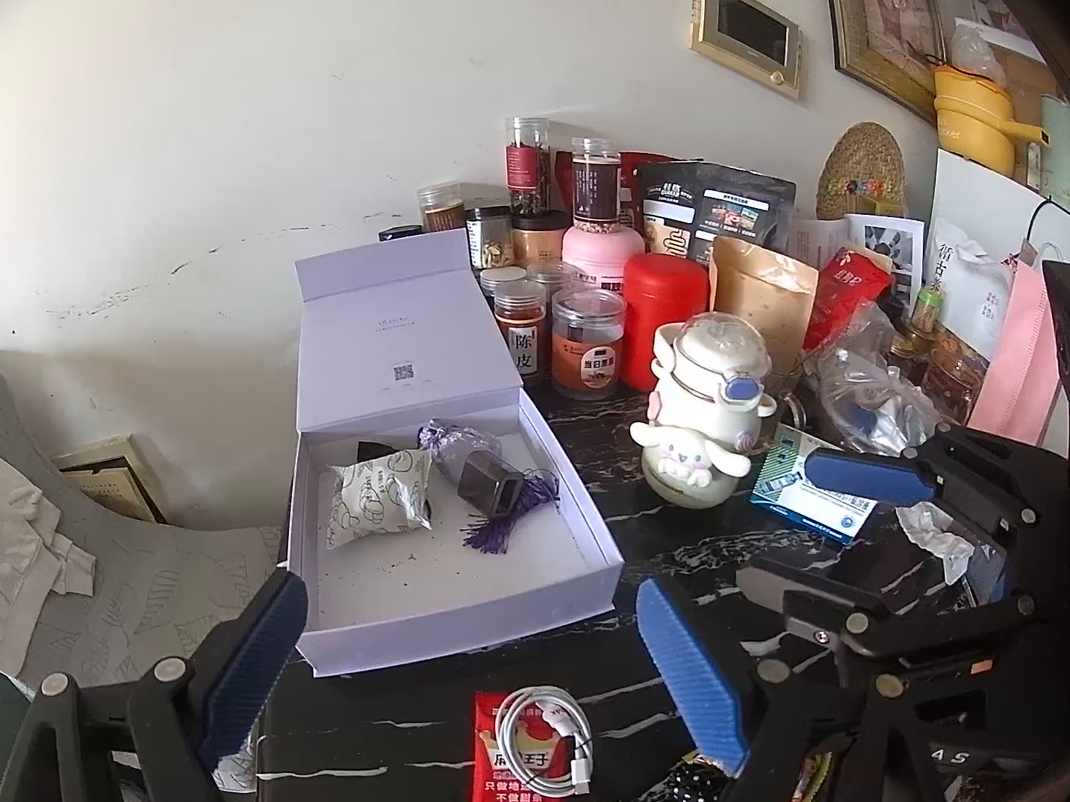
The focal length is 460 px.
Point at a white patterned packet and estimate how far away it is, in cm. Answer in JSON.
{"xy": [372, 503], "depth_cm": 35.6}
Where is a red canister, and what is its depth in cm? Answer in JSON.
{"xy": [667, 298], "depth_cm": 44.6}
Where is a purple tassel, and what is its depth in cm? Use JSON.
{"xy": [494, 532], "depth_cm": 37.7}
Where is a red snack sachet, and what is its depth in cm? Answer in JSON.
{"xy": [518, 797], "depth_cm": 20.7}
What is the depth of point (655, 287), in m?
0.447
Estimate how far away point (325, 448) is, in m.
0.437
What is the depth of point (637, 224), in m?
0.574
